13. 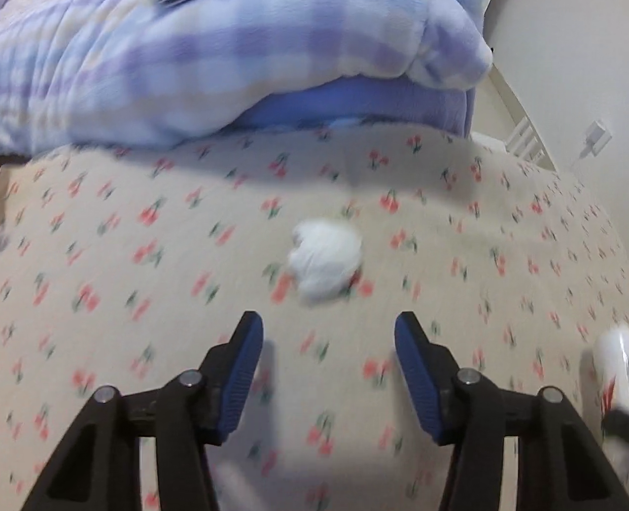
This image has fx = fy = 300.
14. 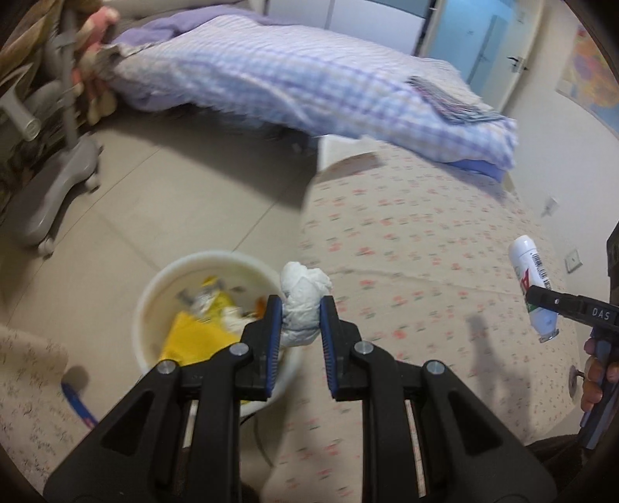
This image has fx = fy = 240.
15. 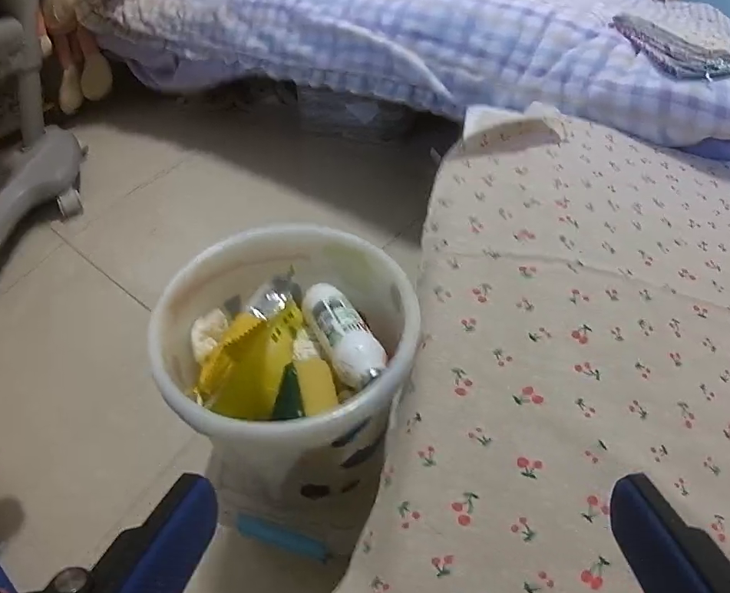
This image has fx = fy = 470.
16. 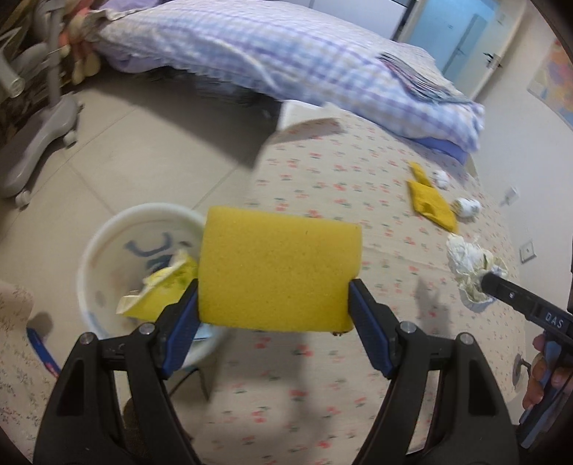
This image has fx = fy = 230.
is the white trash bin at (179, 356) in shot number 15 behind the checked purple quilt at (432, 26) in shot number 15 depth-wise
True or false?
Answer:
False.
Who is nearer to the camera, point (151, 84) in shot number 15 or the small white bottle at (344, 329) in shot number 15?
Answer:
small white bottle at (344, 329) in shot number 15
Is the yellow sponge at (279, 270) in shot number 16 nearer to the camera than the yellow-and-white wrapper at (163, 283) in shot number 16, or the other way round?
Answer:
yellow sponge
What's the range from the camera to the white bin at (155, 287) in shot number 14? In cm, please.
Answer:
22.7
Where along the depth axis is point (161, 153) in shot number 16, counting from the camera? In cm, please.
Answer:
63.1
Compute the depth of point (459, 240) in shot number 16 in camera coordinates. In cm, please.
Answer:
20.2
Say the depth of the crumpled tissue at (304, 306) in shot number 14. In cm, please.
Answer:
12.2
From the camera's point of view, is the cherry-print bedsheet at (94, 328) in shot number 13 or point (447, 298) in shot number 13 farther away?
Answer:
point (447, 298) in shot number 13
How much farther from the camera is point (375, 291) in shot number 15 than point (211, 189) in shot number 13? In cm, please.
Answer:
18.2
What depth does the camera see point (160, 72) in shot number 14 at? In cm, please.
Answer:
55.3
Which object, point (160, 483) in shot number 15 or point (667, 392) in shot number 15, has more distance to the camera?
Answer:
point (160, 483) in shot number 15
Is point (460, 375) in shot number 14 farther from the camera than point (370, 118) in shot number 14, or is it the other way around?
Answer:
point (370, 118) in shot number 14
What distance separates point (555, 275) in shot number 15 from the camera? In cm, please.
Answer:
32.7
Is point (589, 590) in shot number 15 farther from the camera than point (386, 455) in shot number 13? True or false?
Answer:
True.
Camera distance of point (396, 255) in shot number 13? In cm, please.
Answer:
17.4
